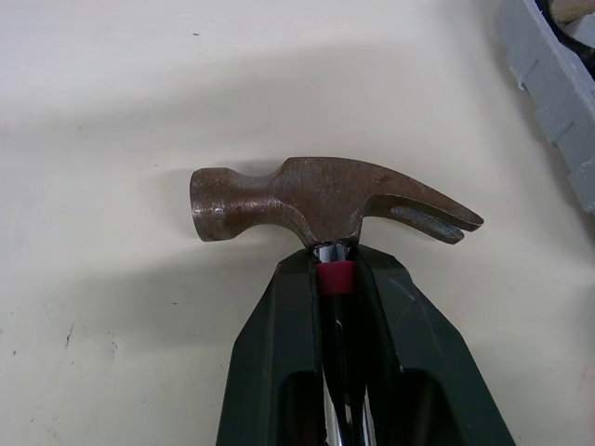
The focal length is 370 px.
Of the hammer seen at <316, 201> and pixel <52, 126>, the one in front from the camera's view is the hammer seen at <316, 201>.
